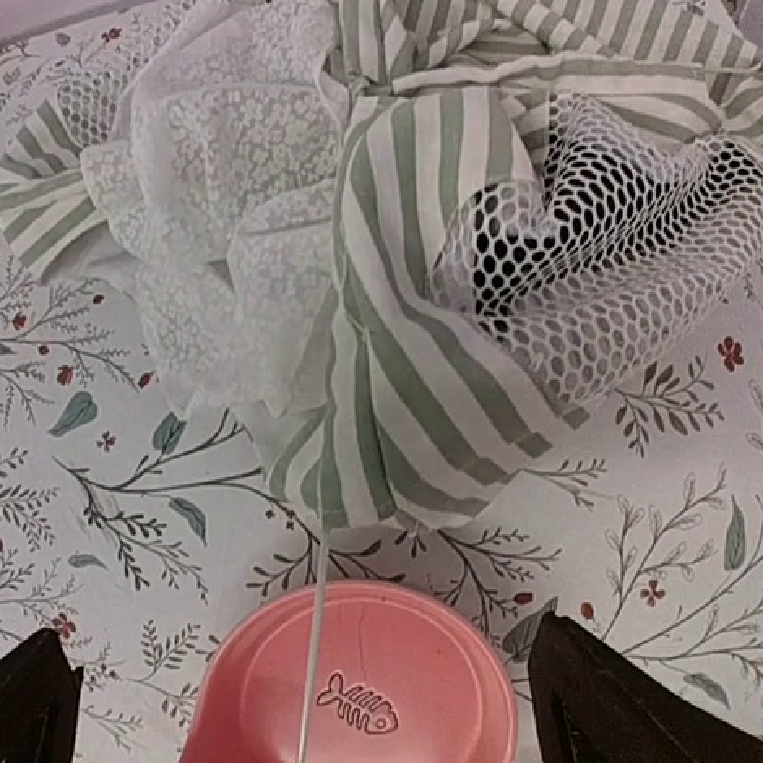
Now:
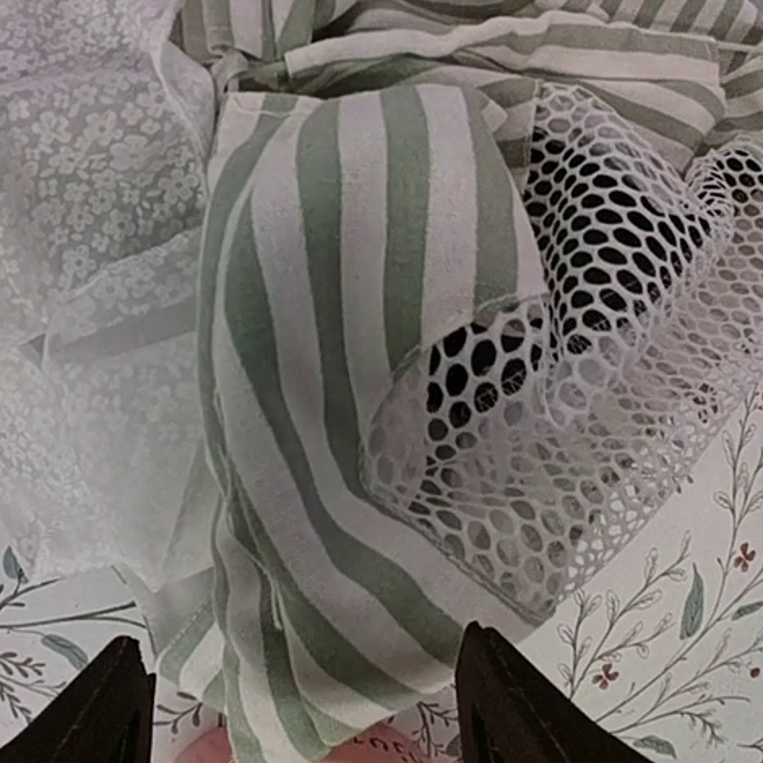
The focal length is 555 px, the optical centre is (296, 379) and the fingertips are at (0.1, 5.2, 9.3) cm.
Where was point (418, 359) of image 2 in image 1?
[458, 215]
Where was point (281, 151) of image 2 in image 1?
[383, 117]
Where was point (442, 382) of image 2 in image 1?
[471, 223]
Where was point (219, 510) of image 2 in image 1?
[337, 305]
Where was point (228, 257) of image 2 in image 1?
[353, 159]
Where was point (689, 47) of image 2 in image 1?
[677, 71]
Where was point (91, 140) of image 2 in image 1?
[275, 120]
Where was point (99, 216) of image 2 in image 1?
[273, 176]
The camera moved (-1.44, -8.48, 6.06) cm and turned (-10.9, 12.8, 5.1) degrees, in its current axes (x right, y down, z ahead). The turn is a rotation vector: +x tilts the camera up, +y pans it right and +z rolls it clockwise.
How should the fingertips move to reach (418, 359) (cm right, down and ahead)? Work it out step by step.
Same point in image 1: (458, 215)
Lens distortion: small
Corrected for the turn = (458, 215) rotated by (10.9, -12.8, -5.1) degrees = (317, 91)
Shift in y = 91 − 359 = -268 px
Pixels from centre = 91 − 379 = -288 px
Depth = (focal length × move down − pixels from centre × move ahead) / shift = (555 × (-8.48) − (-288) × 6.06) / (-268) = (-4706.4 − (-1745.28)) / (-268) = -2961.12 / (-268) = 11.0 cm
Right of the camera = (x − centre x) × depth / focal length = (418 − 296) × 11.0 / 555 = 2.4 cm
Down from the camera = (y − centre y) × depth / focal length = (359 − 379) × 11.0 / 555 = -0.4 cm
Offset = (right, down, depth) − fingertips = (2.4, -0.4, 11.0) − (0.1, 5.2, 9.3) = (2.3, -5.6, 1.7) cm
Between the fingers? no
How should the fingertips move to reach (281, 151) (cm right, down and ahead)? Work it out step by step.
Same point in image 1: (383, 117)
Lens distortion: too large to triangulate
Depth ≈ 10.3 cm
Right of the camera ≈ -0.3 cm
Down from the camera ≈ -4.5 cm
Offset = (right, down, depth) − fingertips = (-0.3, -4.5, 10.3) − (0.1, 5.2, 9.3) = (-0.4, -9.7, 1.0) cm
Between the fingers? no
